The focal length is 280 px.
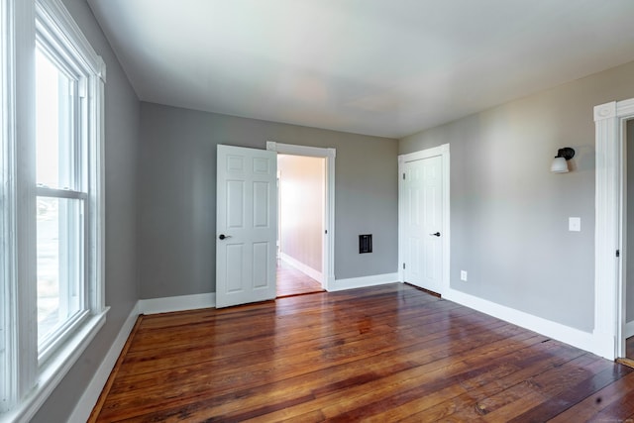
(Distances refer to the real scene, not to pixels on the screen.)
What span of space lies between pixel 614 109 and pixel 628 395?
2.16 m

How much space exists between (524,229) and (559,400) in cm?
168

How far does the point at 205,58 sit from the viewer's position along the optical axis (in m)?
2.30

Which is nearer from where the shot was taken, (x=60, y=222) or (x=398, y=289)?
(x=60, y=222)

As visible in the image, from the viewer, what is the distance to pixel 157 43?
209cm

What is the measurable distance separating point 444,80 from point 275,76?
1.58m

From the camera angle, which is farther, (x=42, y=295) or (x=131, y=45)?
(x=131, y=45)

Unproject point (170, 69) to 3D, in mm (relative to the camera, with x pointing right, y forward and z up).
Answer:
(-1297, 2486, 1257)

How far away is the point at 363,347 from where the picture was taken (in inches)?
100

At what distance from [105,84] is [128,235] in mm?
1386

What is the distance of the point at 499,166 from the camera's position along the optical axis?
10.6 feet

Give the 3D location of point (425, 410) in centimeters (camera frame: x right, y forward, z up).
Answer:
(68, 175, -125)

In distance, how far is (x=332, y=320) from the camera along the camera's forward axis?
3.14 metres

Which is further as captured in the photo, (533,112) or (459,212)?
(459,212)

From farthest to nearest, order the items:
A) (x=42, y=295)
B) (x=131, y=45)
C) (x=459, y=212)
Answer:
(x=459, y=212) > (x=131, y=45) > (x=42, y=295)

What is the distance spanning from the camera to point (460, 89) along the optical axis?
111 inches

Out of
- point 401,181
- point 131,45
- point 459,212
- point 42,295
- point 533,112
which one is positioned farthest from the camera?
point 401,181

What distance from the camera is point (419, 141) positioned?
4359 mm

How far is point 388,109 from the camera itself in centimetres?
340

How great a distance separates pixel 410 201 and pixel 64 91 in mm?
4191

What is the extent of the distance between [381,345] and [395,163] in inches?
121

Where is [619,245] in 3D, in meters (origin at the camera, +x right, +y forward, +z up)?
(2.50, 2.31, -0.28)

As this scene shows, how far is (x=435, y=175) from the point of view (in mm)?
4086
